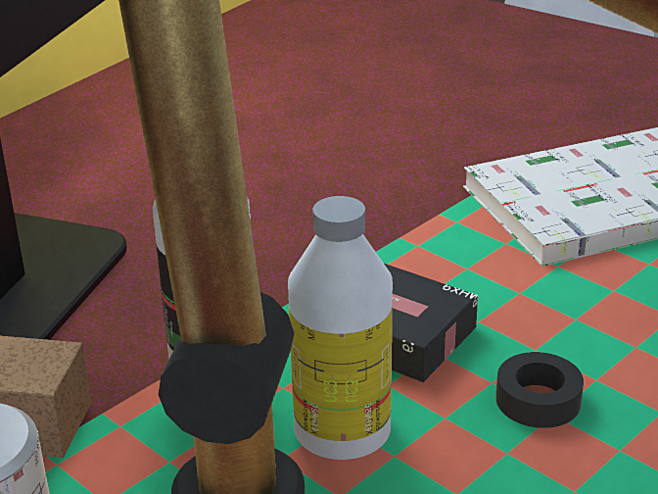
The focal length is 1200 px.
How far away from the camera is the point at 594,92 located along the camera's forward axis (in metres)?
1.202

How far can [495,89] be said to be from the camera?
1.212 meters

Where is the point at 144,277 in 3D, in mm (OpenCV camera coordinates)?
(-144, 24, 931)

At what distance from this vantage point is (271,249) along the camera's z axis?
96.3 centimetres

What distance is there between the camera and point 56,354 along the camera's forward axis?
0.761 m

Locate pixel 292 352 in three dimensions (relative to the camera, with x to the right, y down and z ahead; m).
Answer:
(-0.022, 0.064, 0.731)

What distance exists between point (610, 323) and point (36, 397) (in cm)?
40.6

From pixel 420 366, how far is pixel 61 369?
0.774 ft

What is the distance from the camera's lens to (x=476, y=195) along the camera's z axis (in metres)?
1.022

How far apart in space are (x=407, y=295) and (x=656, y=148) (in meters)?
0.330

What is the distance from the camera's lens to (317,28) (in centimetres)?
136.0

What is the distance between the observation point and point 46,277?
915 millimetres

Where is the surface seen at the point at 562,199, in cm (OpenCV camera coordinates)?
(19.0, -3.9, 97.9)

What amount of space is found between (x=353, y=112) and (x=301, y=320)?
503mm

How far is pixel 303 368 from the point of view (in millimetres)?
723

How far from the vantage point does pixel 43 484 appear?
1.968 feet

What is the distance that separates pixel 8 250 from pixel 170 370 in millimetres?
332
